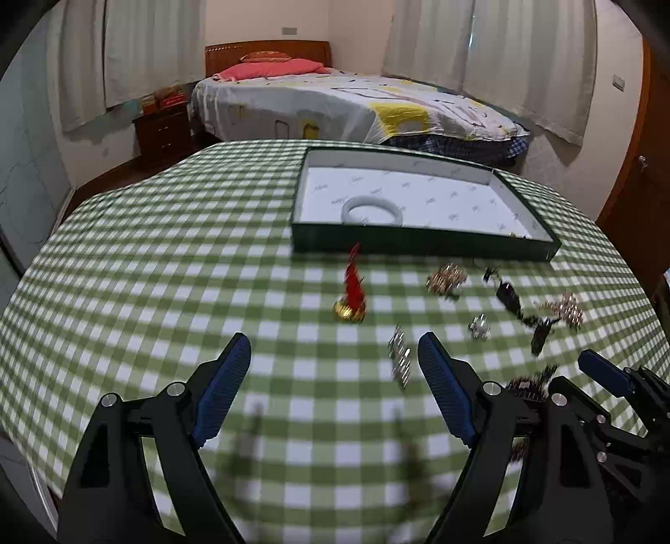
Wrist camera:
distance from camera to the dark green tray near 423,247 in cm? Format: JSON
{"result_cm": 23.7}
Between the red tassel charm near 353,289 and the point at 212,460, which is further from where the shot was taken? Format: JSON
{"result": "red tassel charm near 353,289"}
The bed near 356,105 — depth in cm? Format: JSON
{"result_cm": 53.2}
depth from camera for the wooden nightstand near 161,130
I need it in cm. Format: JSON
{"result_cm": 142.0}
